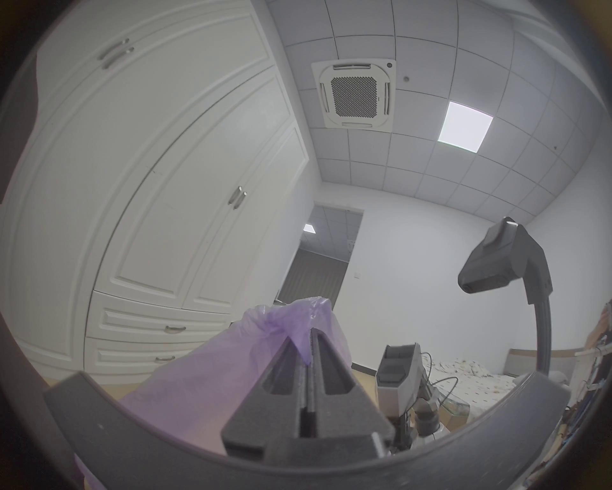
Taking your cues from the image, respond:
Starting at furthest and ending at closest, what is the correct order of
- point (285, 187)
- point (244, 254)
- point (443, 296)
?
point (443, 296)
point (285, 187)
point (244, 254)

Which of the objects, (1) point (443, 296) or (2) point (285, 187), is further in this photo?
(1) point (443, 296)

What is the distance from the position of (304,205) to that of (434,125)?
2.218 metres

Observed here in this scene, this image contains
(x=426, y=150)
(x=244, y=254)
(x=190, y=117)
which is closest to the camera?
(x=190, y=117)

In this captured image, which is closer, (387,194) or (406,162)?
(406,162)

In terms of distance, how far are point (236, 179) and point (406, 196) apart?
2871 mm

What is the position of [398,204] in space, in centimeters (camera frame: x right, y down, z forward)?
(160.7, -72.4, 258.7)

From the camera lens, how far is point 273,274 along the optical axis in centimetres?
243.1

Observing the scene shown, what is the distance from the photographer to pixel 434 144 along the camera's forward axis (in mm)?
1546

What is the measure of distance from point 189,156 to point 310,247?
5537 mm

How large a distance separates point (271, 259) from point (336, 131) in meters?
2.044

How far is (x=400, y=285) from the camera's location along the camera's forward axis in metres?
2.157

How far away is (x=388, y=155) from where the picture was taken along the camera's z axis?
80.72 inches

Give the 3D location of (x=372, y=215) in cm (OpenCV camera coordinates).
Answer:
(112.7, -51.3, 265.7)

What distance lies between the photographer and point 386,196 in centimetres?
269.8

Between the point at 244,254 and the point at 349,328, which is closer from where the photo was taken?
the point at 244,254

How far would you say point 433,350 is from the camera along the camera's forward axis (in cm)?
168.6

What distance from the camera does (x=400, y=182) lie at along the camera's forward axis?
238.9 cm

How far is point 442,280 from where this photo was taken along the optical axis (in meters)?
1.982

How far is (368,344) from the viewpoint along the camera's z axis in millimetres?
2000

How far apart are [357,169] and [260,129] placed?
2199mm

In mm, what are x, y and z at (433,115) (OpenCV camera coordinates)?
(1436, -1457, 1237)

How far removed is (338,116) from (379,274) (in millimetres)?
2244
